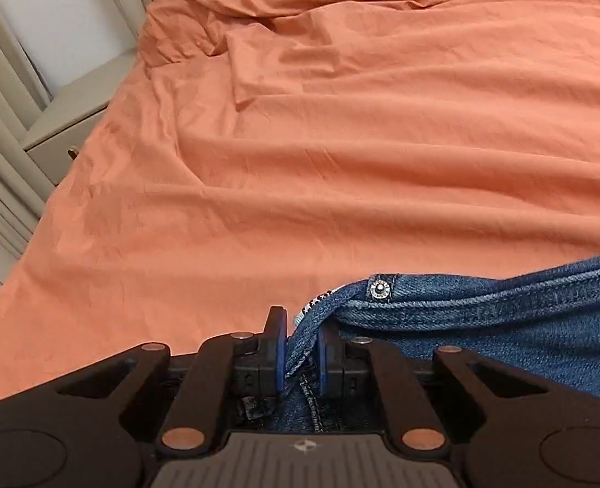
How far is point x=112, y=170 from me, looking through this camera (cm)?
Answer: 42.3 cm
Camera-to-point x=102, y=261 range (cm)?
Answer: 31.6 cm
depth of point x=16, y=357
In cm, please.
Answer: 29.5 cm
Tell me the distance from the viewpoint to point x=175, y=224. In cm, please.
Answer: 30.8 cm
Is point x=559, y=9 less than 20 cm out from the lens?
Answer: no
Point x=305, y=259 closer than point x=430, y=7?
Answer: yes
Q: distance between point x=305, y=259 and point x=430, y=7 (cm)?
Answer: 37.0 cm
